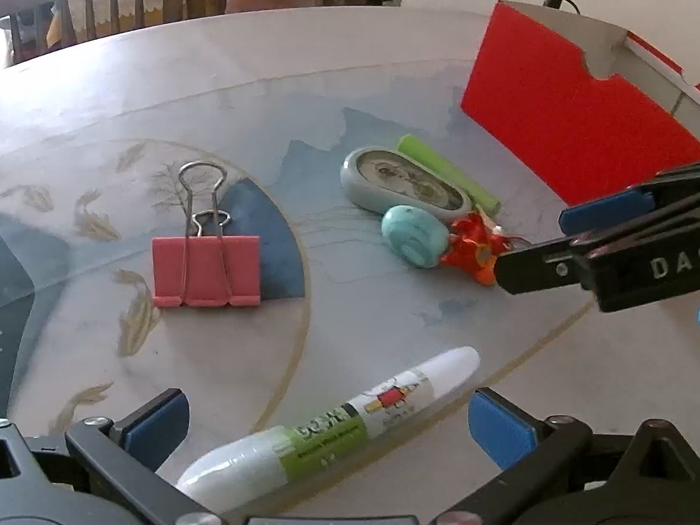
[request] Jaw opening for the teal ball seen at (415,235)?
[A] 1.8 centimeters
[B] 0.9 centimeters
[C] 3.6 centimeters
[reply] [C]
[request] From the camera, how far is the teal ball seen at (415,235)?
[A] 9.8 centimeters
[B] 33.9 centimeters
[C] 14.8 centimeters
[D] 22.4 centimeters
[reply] [D]
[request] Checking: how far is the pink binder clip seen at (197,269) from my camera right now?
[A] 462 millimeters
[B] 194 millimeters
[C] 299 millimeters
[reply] [B]
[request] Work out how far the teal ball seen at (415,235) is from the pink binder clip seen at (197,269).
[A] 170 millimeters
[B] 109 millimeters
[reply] [B]
